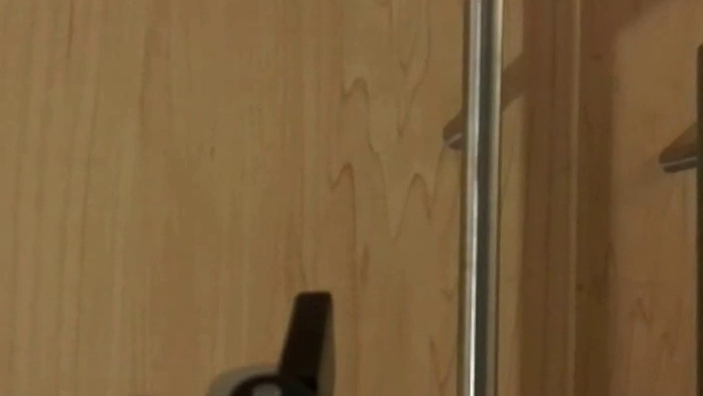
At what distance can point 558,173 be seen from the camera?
0.274 meters

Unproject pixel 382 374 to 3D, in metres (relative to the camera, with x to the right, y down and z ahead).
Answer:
(0.011, 0.061, 0.251)

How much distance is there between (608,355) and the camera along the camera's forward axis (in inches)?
10.67

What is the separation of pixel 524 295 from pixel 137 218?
13.6 cm

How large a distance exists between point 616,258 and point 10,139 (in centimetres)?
21.3

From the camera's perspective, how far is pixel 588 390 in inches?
10.56

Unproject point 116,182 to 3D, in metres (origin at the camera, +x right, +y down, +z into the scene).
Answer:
(-0.073, -0.005, 0.240)

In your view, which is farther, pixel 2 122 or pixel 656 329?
pixel 656 329

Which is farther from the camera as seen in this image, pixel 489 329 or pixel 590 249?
pixel 590 249

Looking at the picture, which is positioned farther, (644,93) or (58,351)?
(644,93)

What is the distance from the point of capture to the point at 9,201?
0.763 ft

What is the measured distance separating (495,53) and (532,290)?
0.287 feet

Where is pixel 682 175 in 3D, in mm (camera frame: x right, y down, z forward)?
(130, -9, 284)

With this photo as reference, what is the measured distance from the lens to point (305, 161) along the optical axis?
0.253 meters

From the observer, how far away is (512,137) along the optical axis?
270 millimetres

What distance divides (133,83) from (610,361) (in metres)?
0.195

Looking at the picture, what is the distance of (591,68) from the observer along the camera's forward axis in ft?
0.929

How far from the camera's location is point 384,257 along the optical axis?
0.255 metres

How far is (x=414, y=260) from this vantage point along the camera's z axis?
0.257 metres

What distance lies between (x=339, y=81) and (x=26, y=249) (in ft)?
0.372

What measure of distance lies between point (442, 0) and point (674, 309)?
0.147 meters
